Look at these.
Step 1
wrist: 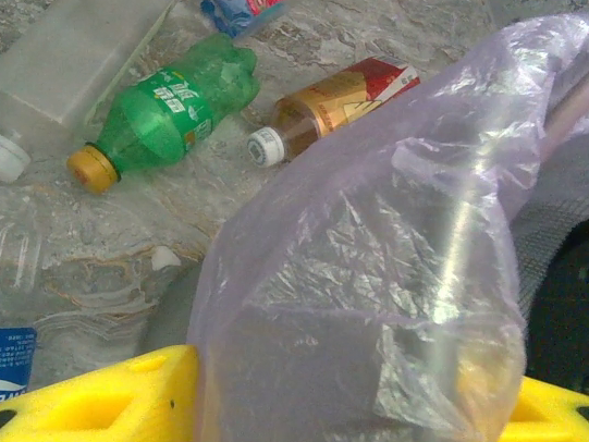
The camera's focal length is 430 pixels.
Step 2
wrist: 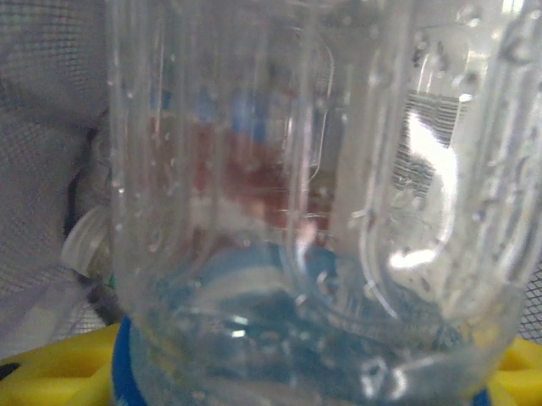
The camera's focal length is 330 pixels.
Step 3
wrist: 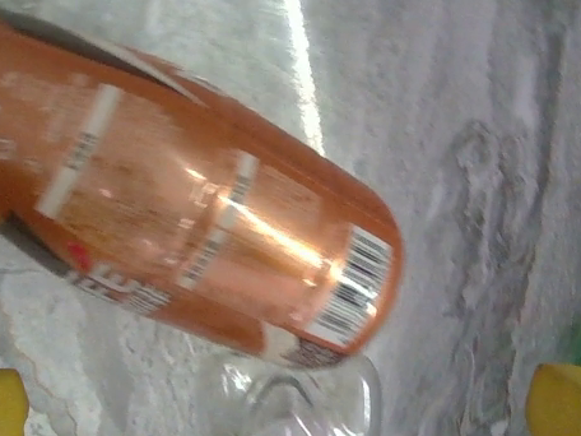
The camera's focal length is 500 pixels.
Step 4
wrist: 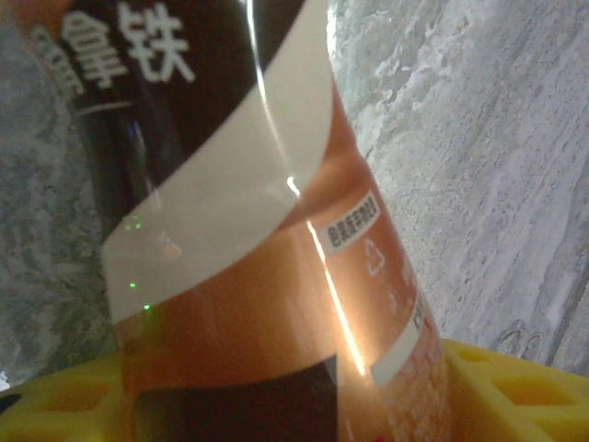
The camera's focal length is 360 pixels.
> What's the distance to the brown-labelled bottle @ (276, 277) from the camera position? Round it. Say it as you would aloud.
Five centimetres
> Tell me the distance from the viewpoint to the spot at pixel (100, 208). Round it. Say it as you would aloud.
Five centimetres
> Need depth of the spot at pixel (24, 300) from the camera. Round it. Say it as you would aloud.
Seven centimetres
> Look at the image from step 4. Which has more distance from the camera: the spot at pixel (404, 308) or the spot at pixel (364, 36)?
The spot at pixel (364, 36)
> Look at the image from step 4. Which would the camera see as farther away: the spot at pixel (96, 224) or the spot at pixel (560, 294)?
The spot at pixel (560, 294)
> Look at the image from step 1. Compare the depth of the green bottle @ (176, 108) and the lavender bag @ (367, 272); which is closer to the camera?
The lavender bag
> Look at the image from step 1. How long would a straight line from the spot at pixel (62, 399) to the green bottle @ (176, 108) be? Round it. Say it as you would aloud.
Twenty-four centimetres
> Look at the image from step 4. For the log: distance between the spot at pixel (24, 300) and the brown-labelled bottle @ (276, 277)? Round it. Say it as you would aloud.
Six centimetres
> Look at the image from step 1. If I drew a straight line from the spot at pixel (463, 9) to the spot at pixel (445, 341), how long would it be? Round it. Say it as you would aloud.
Seventy centimetres
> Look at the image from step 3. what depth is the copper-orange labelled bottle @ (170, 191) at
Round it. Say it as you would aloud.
Ten centimetres
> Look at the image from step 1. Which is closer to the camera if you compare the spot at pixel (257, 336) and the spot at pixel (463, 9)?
The spot at pixel (257, 336)
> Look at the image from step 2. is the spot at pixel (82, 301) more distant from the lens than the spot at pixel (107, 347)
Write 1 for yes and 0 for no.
1
